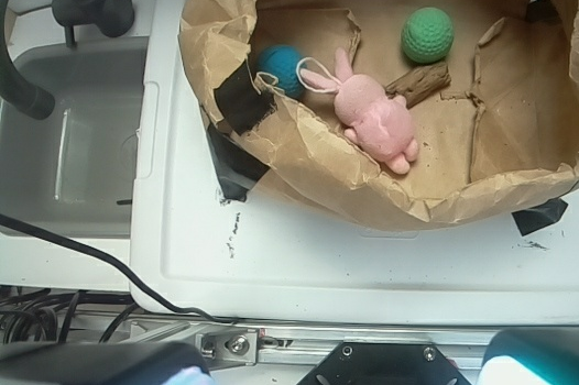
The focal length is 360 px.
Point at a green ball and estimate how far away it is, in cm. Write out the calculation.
Position in the image: (426, 33)
Edges: (427, 8), (427, 63)
Apparent span = 63 - 8 = 55 px
Actual span ~ 3.9 cm
Depth = focal length * actual span / apparent span = 360 * 3.9 / 55 = 25.5 cm
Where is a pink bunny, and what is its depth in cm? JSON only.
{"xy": [380, 121], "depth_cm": 25.4}
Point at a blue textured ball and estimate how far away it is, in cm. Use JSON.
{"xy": [280, 59], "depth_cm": 26.1}
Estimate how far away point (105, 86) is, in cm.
34.3
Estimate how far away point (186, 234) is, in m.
0.295
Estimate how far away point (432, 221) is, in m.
0.158
